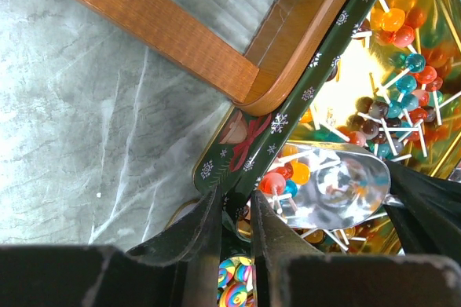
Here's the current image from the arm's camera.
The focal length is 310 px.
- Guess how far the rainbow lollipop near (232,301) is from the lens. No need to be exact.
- 0.22m.
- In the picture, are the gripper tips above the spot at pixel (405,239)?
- Yes.
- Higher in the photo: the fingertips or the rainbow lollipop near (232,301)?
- The fingertips.
